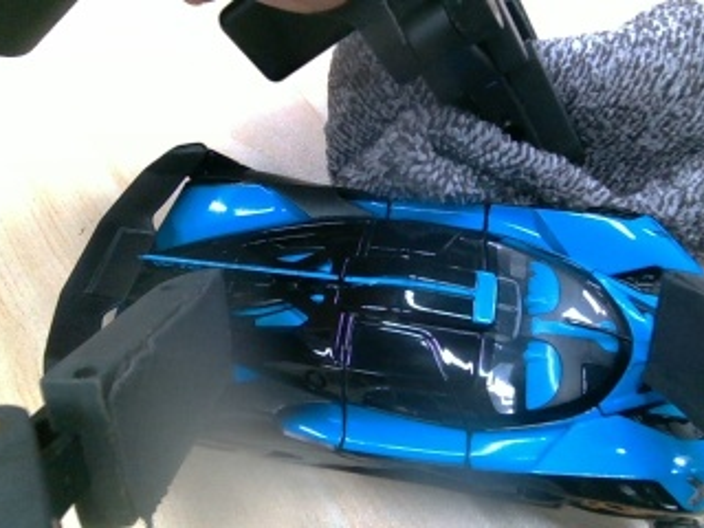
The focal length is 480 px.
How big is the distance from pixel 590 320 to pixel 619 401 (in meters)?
0.017

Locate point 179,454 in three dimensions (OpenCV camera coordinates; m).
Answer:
(-0.026, 0.028, 0.074)

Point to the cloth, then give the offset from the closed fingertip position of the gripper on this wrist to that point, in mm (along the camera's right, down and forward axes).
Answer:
(698, 144), offset (66, -36, -1)

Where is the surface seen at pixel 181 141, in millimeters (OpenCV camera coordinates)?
(-61, -44, 179)

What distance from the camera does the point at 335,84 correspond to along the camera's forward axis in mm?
124

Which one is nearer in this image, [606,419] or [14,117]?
[606,419]

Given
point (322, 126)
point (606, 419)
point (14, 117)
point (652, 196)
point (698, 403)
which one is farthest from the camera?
point (14, 117)

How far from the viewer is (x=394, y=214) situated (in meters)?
0.115

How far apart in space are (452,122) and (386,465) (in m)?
0.077

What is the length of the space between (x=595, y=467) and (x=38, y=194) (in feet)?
0.615

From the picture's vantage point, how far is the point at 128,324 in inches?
2.76

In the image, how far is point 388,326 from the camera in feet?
0.310

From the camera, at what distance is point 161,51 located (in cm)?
21.1

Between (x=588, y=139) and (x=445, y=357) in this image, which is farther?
(x=588, y=139)

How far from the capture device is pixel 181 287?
0.080 metres

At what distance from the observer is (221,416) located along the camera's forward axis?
0.099m

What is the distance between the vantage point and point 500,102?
0.105 metres

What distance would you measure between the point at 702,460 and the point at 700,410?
0.022m
